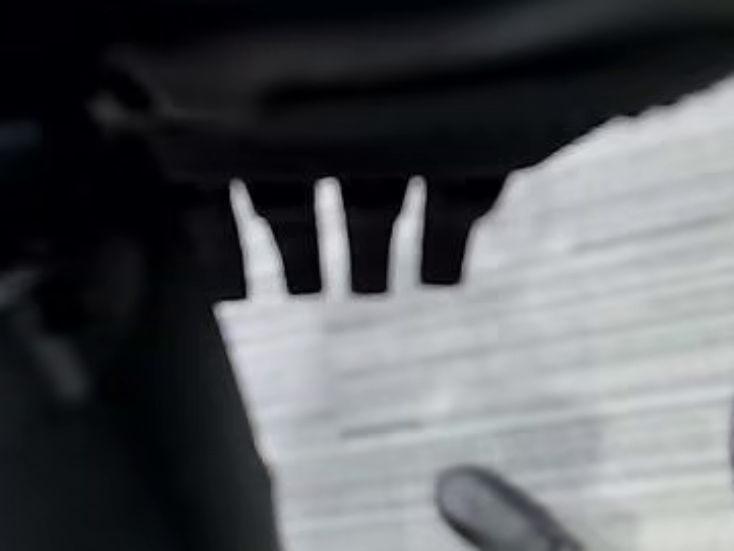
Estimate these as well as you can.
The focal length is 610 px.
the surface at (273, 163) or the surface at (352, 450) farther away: surface at (352, 450)
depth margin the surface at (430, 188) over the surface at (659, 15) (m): 0.05
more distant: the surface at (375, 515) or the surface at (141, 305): surface at (375, 515)
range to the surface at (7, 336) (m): 0.04
